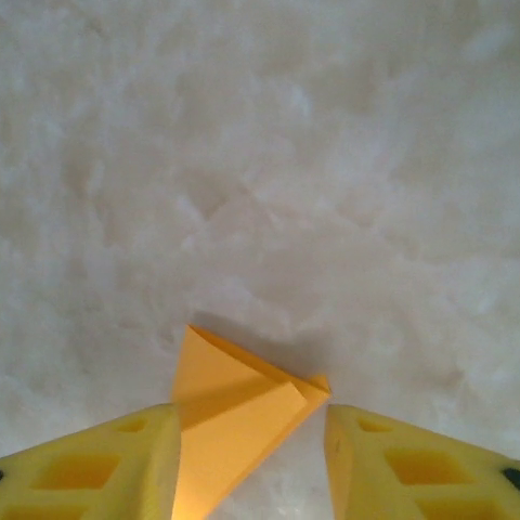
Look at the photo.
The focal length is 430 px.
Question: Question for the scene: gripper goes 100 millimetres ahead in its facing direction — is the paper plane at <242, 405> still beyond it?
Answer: no

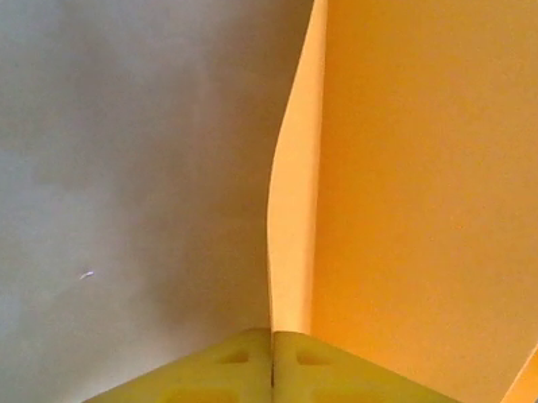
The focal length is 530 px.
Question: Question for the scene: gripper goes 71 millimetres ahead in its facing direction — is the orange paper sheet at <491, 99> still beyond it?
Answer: no

